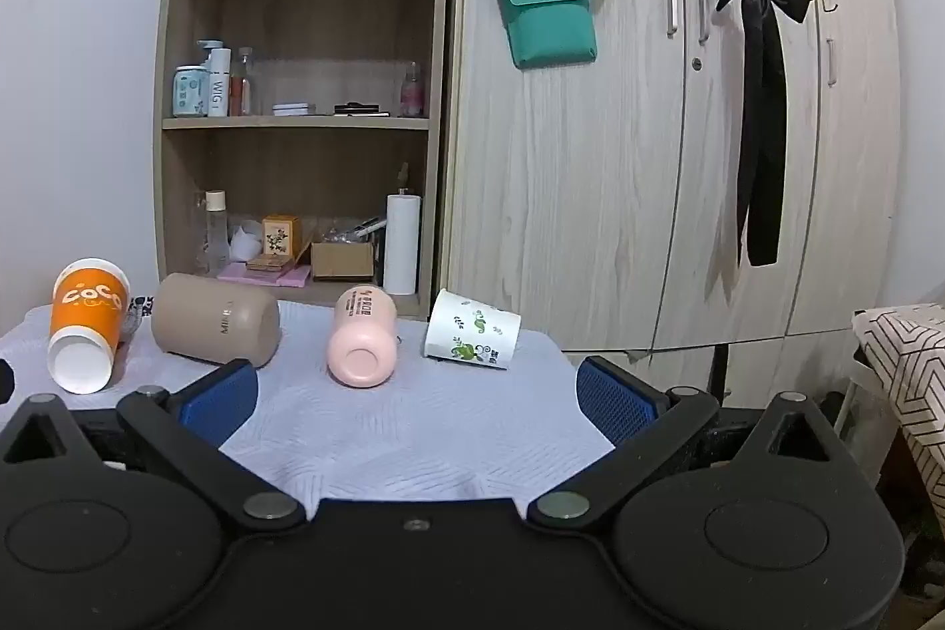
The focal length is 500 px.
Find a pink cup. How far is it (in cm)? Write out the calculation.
Pixel: (363, 339)
Endpoints: (331, 333), (398, 339)
Size in the image = √((398 − 331)² + (339 − 333)²) = 67 px
Physical size ≈ 5.6 cm
Depth = focal length × physical size ÷ size in the image = 500 × 5.6 ÷ 67 = 41.8 cm
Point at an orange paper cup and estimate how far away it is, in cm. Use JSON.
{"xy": [86, 322], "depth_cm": 34.6}
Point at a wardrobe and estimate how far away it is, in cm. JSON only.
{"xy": [655, 163], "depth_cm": 73.5}
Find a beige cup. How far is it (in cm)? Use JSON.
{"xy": [215, 319], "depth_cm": 39.4}
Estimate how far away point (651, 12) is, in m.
0.676
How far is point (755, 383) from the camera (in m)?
0.868
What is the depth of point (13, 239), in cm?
114.0
